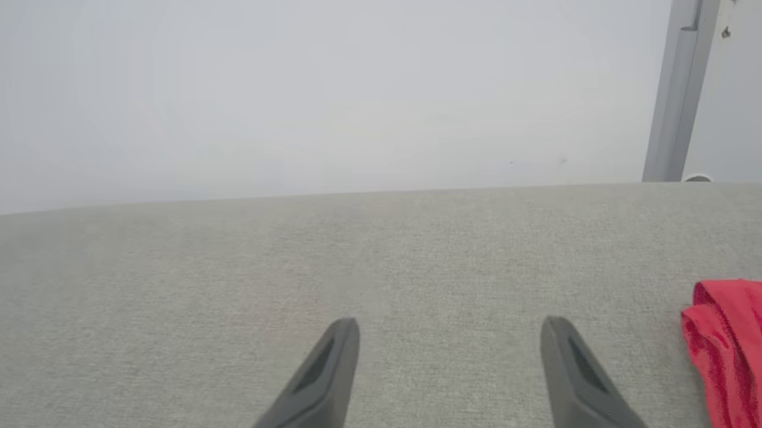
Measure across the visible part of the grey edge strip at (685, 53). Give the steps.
Actual size ≈ 5.3 cm
Edges: (665, 50), (708, 57)
Size in the image = √((708 − 665)² + (57 − 50)²) = 44 px
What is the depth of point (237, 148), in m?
0.62
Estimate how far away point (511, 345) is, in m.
0.25
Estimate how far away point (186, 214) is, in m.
0.42
